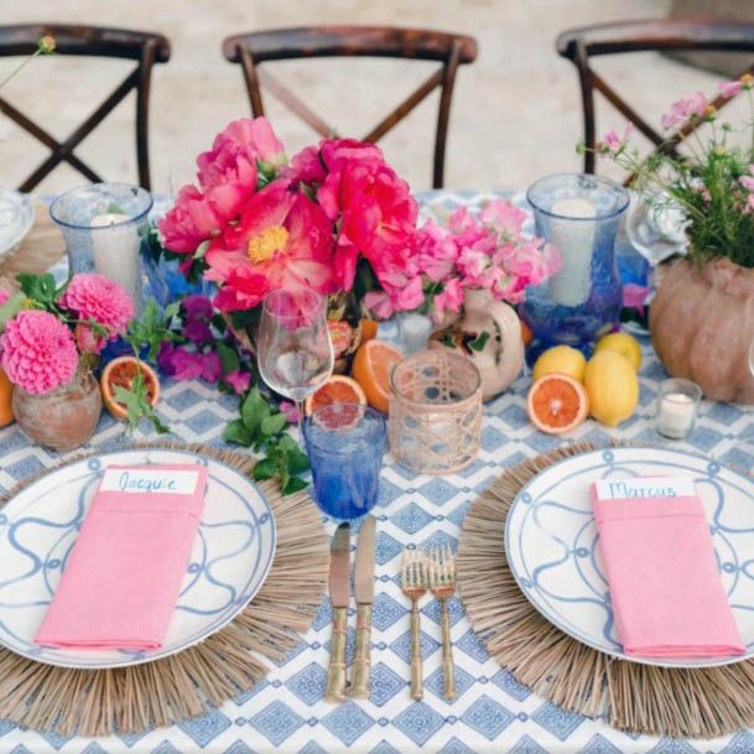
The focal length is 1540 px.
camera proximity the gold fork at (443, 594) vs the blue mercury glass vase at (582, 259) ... the gold fork
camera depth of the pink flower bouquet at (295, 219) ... 1.6 m
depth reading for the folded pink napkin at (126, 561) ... 1.5 m
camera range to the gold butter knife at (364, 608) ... 1.5 m
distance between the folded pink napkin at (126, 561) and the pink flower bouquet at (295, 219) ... 0.4 m
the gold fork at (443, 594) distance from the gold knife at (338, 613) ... 0.1 m
